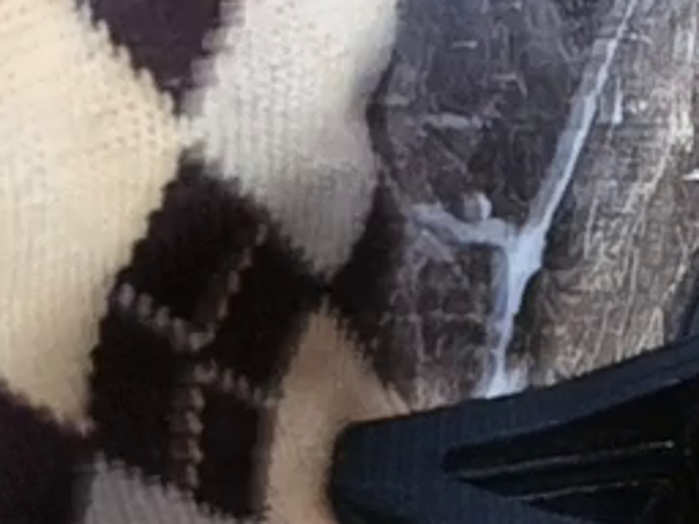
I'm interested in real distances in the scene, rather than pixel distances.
(1) Q: distance between the spot at pixel 277,252 and the spot at pixel 25,339? Answer in a sentence.
Solution: The distance of the spot at pixel 277,252 from the spot at pixel 25,339 is about 34 mm.
(2) What's the camera depth reading for the spot at pixel 214,514? Answer in a sentence.
Solution: Measured from the camera, the spot at pixel 214,514 is 108 mm away.
(3) Find the depth of the spot at pixel 151,506. Answer in a sentence.
Solution: The spot at pixel 151,506 appears at a camera distance of 101 mm.
(4) Give me the depth of the spot at pixel 99,454. Answer in a sentence.
Solution: From the viewpoint of this photo, the spot at pixel 99,454 is 95 mm away.
(5) Camera distance of the spot at pixel 413,312? Answer in a sentence.
Solution: The distance from the camera to the spot at pixel 413,312 is 158 mm.
(6) What's the z-distance of the spot at pixel 53,277 from the camera? Answer in a sentence.
Solution: The photo places the spot at pixel 53,277 at a depth of 85 mm.
(7) If you measured straight from the spot at pixel 214,514 to the spot at pixel 413,312 with a ruler, what would you get? Answer in a sentence.
Solution: The segment joining the spot at pixel 214,514 and the spot at pixel 413,312 has a length of 61 mm.
